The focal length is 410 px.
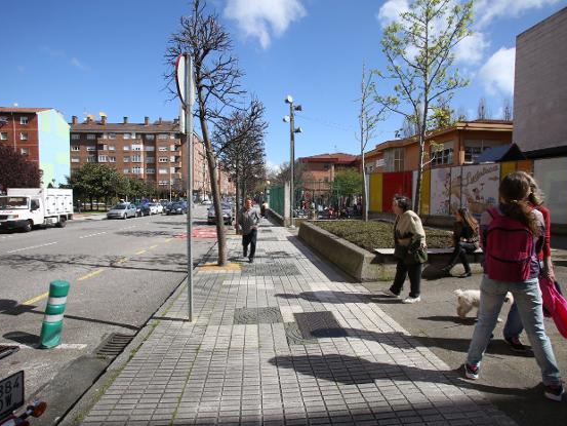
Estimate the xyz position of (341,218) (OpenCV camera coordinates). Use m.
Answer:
(3.85, 0.34, 27.05)

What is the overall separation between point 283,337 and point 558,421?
269cm

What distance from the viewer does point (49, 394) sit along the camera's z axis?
3.47 m

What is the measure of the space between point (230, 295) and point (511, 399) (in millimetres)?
4599

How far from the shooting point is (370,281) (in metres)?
7.66

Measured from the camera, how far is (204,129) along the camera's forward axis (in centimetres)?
950

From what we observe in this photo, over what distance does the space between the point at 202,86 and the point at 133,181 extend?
7020cm

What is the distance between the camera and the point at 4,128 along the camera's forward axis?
2470 inches

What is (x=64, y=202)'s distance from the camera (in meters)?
26.8

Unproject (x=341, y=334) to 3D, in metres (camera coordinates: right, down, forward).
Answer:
(0.69, 1.44, 4.85)

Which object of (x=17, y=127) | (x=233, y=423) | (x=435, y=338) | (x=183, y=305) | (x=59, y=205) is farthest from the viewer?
(x=17, y=127)

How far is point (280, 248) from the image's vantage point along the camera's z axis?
536 inches

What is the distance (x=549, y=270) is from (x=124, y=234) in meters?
19.6

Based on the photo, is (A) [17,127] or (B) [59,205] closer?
(B) [59,205]

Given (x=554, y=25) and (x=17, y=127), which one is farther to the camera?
(x=17, y=127)

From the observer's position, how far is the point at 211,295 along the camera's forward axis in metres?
6.95

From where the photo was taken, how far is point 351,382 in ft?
11.7

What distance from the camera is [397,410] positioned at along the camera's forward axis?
3118mm

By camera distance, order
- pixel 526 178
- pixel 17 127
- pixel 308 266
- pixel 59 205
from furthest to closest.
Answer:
pixel 17 127 > pixel 59 205 > pixel 308 266 > pixel 526 178

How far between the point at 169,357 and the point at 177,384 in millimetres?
666

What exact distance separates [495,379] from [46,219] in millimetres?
25792

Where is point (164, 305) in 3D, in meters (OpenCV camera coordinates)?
(-1.85, 1.43, 6.26)

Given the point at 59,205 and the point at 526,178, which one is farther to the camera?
the point at 59,205
